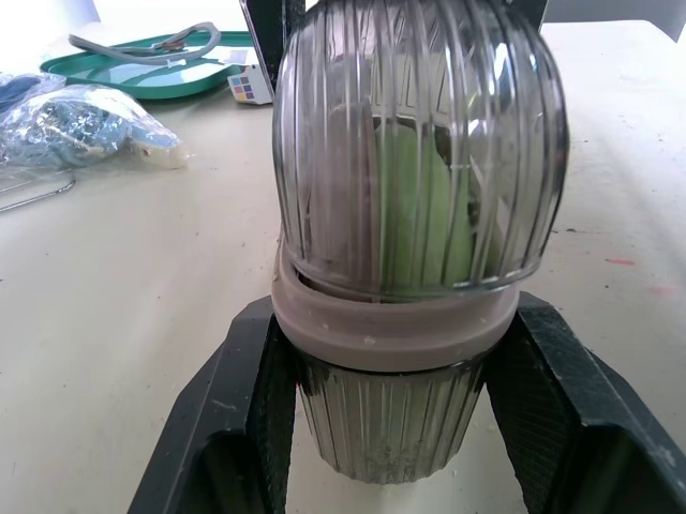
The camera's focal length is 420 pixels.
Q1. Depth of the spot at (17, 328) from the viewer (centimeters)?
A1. 17.5

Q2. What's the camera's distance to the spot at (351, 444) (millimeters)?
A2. 87

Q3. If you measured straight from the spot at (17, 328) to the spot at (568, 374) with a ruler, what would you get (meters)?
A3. 0.206

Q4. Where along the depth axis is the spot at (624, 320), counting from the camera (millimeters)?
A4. 159

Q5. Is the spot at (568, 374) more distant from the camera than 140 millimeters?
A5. no

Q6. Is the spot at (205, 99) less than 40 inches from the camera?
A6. yes

